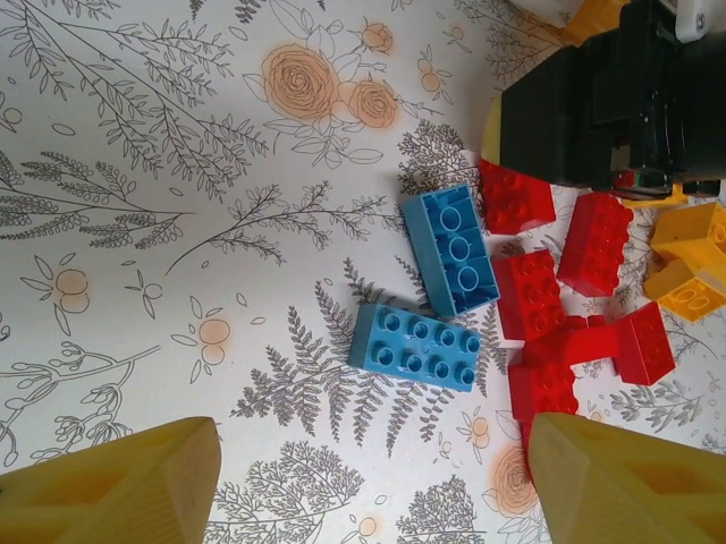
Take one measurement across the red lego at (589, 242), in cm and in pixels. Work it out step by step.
True size ≈ 3.6 cm
Edges: (567, 237), (622, 251)
Apparent size = √((622 - 567)² + (251 - 237)²) = 57 px
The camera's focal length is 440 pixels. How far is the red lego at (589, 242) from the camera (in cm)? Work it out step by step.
Depth = focal length × true size / apparent size = 440 × 3.6 / 57 = 27.8 cm
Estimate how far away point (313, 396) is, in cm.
21.0
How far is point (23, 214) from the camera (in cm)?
16.7
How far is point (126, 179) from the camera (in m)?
0.184
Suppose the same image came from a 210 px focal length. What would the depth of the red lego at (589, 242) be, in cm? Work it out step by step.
Depth = focal length × true size / apparent size = 210 × 3.6 / 57 = 13.3 cm
